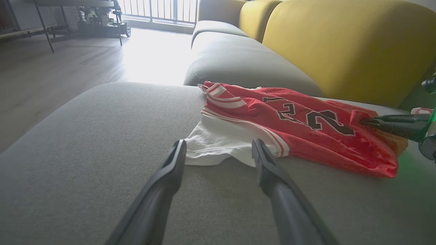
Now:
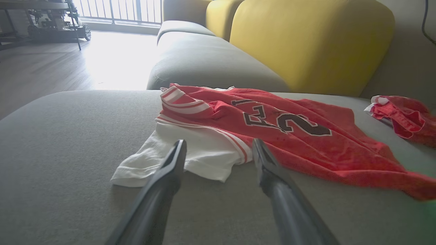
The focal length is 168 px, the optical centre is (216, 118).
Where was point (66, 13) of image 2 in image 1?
[111, 11]
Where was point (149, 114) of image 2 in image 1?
[194, 107]
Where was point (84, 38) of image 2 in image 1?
[125, 34]
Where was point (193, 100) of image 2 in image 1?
[232, 96]
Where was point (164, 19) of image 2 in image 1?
[198, 19]
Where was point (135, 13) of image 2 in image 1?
[172, 12]
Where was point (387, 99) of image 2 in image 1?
[428, 112]
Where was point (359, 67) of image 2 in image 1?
[402, 77]
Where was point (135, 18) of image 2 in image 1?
[171, 17]
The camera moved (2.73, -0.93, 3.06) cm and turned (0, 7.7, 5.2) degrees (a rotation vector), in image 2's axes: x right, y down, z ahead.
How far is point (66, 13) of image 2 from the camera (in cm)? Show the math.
Match in image 1: (111, 11)
Lens distortion: too large to triangulate
Estimated depth ≈ 199.4 cm
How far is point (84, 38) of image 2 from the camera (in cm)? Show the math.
Match in image 1: (125, 34)
Lens distortion: too large to triangulate
Estimated depth ≈ 214.0 cm
